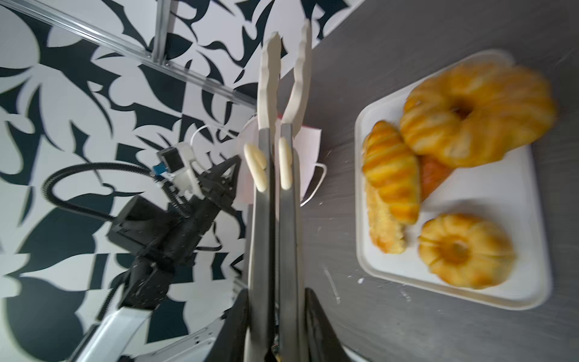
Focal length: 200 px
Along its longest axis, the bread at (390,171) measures 123 millimetres.
